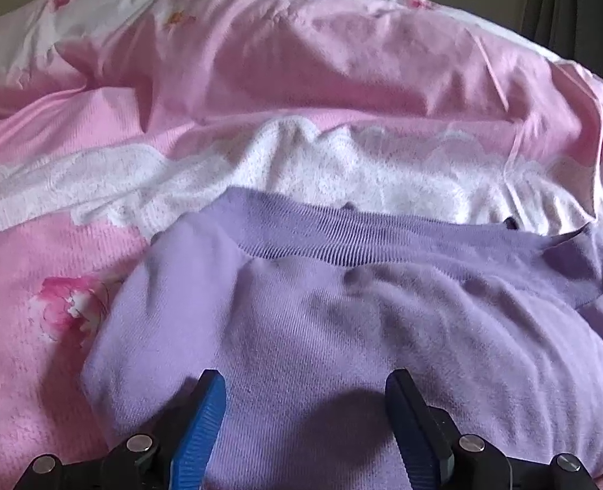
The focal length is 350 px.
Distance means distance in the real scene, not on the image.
est. distance the point at <375, 324> to the point at <418, 281>:
1.3 inches.
est. distance the point at <184, 99> to the point at <530, 451>:
16.5 inches.
est. distance the point at <199, 324> to the point at <189, 26>:
14.1 inches.
